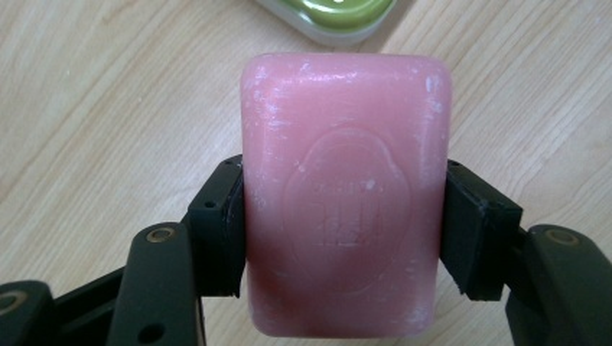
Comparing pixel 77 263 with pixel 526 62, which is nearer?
pixel 526 62

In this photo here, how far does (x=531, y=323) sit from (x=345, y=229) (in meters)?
0.04

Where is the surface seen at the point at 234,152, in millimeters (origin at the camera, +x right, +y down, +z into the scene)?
(-37, -11, 161)

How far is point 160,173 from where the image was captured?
0.536ft

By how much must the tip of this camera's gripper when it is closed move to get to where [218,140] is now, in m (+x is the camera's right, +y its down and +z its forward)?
(-0.054, -0.024, 0.047)

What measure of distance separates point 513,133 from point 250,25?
139 millimetres

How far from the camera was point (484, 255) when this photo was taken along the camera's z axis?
70mm

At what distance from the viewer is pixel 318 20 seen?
117mm

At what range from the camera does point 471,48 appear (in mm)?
149

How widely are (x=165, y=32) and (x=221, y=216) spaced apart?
0.419 ft

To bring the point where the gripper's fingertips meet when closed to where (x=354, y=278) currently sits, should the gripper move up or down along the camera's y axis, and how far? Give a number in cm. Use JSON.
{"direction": "down", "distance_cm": 1.9}

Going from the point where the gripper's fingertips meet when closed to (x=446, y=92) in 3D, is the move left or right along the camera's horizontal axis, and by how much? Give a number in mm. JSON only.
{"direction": "right", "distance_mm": 22}

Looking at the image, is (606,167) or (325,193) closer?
(325,193)

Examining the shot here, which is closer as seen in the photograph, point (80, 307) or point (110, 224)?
point (80, 307)

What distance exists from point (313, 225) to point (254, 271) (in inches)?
0.80

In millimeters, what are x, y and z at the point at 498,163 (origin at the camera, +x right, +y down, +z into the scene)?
(96, -5, 155)

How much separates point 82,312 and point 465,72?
0.17 meters

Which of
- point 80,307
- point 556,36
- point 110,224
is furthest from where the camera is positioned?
point 110,224

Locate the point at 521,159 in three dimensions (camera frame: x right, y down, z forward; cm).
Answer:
(10.7, -0.7, 15.4)

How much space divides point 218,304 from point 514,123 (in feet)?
0.59

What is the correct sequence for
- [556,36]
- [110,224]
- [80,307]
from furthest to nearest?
[110,224] > [556,36] > [80,307]

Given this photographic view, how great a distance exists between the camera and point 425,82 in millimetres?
69

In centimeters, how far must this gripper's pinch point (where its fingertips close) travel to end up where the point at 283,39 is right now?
8.5

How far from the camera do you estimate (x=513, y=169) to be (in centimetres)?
15.5

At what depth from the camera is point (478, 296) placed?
0.241 feet

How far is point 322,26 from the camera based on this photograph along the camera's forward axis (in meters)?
0.12

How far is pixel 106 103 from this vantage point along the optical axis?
6.30 inches
